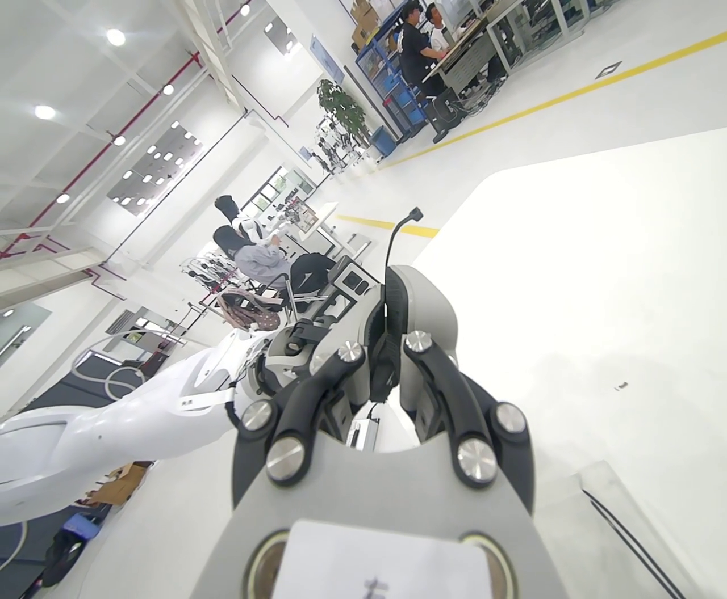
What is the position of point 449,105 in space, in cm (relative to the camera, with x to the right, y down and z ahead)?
(87.9, -239.7, 346.5)

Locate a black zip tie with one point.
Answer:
(415,215)

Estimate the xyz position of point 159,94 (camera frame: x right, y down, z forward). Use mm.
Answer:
(-4362, -3595, 4891)

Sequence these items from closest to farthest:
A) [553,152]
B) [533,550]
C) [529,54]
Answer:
[533,550], [553,152], [529,54]

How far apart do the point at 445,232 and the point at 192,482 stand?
3019 mm

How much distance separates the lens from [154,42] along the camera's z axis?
13.955 ft

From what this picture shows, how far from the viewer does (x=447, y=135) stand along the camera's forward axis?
139.61 inches

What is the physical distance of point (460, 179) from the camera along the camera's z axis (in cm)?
242.7

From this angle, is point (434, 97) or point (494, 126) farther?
point (434, 97)

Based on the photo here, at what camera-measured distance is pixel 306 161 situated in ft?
18.578

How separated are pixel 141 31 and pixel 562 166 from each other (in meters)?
6.708

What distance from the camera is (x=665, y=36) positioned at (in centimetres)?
166.4

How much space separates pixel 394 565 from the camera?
0.150 ft

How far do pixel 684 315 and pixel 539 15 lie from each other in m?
4.617

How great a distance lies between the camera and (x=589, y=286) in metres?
0.327

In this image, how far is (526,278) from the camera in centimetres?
39.9

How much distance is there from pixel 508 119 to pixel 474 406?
3.225 meters

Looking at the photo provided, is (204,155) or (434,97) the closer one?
(434,97)
